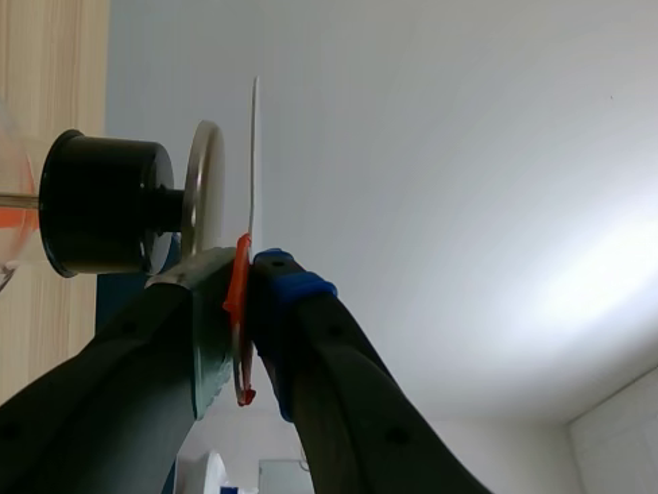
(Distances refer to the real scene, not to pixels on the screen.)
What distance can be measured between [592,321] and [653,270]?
1.107 feet

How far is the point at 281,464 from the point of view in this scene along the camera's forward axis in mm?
2718

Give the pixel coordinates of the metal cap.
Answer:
[205, 184]

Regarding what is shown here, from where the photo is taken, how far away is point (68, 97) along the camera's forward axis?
0.416 meters

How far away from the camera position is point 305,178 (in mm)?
1310

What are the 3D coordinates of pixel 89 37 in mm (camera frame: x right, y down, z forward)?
(-215, -188, 461)

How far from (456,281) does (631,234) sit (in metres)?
0.507

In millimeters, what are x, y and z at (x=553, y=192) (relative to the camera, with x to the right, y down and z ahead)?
(574, -140, 1384)

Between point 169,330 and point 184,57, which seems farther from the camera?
point 184,57

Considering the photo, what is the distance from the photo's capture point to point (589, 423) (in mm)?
2680

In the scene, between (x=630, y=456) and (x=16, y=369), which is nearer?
(x=16, y=369)

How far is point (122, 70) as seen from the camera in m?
1.016

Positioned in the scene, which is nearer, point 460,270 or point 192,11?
point 192,11

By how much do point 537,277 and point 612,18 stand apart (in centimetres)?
88.8

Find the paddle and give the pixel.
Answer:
[256, 153]

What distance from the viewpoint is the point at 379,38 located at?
100.4 cm

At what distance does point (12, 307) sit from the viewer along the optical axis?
339mm

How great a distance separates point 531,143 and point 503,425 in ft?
6.719

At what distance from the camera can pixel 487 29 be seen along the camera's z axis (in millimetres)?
1006
